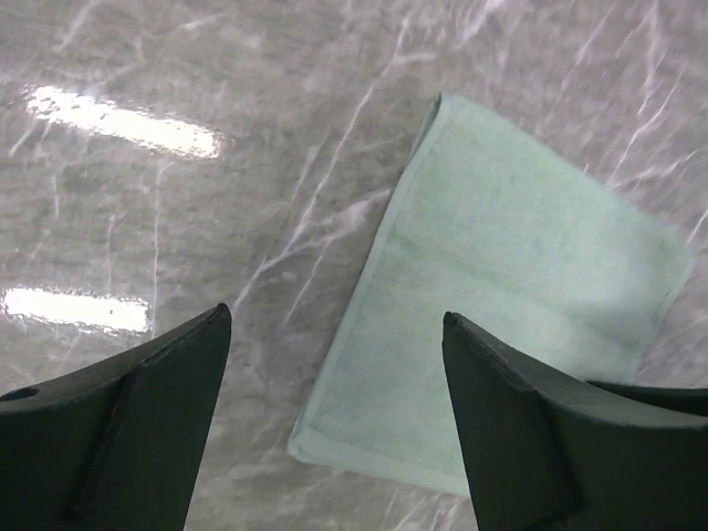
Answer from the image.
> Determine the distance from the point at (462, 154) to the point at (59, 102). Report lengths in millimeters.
227 mm.
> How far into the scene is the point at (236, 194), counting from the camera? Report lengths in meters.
0.242 m.
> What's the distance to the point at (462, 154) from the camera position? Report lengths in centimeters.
28.2 cm.
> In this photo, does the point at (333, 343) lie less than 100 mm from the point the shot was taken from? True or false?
False.
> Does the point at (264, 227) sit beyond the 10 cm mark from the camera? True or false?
True.
